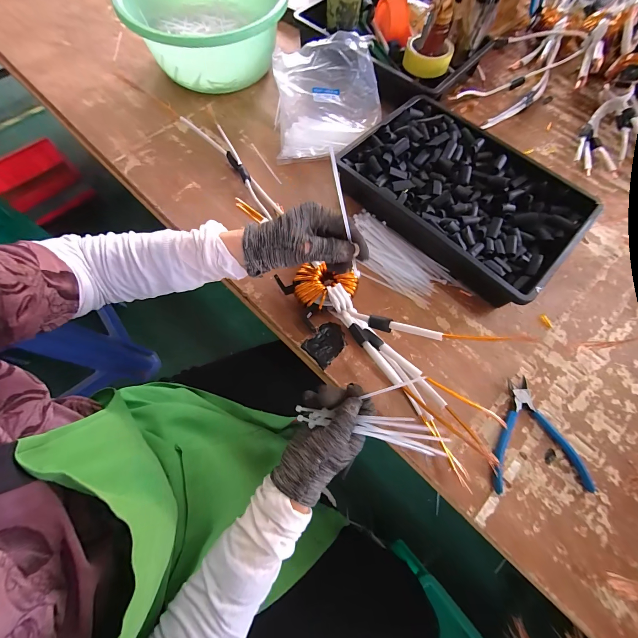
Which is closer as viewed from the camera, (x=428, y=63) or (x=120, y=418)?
(x=120, y=418)

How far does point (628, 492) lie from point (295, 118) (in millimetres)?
775

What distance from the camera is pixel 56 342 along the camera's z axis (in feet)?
2.621

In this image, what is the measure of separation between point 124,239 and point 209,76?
1.424 feet

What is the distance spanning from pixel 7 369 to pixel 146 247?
0.537 feet

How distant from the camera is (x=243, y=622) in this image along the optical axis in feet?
0.885

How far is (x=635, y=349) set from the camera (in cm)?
42.6

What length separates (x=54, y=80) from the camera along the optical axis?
600 mm

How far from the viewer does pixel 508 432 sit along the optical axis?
0.378m

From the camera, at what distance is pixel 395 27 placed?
0.634 m

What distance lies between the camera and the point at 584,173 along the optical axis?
548 mm

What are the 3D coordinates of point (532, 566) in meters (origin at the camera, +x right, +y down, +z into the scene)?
(0.246, 0.286, 0.329)

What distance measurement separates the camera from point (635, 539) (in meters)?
0.340

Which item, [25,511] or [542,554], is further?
[542,554]

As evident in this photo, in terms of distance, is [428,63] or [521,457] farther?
[428,63]

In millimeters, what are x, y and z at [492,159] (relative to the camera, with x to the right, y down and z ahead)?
(301, -277, 495)

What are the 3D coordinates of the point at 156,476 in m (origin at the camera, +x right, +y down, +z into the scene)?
(-0.182, 0.177, 0.320)

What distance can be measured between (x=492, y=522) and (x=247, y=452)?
1.119 feet

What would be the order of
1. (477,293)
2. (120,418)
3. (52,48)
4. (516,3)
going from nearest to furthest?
(120,418), (477,293), (52,48), (516,3)

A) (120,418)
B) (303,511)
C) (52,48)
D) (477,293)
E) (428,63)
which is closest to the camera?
(303,511)

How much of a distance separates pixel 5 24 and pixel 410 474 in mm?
1619

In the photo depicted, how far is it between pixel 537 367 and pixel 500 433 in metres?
0.116

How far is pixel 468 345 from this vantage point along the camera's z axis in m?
0.423
